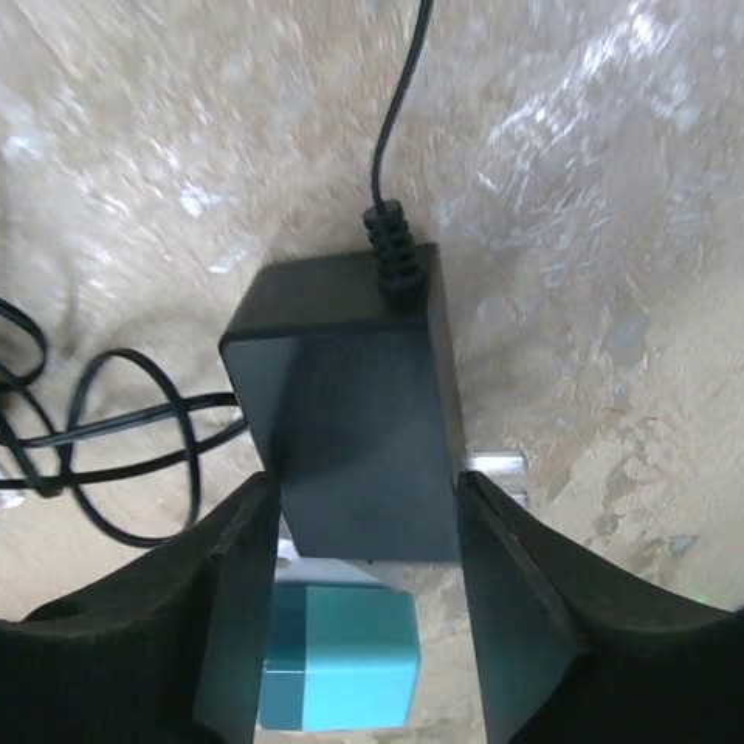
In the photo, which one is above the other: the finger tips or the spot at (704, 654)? the finger tips
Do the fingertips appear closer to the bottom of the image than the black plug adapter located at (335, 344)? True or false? true
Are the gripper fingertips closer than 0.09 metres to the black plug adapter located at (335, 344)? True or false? true
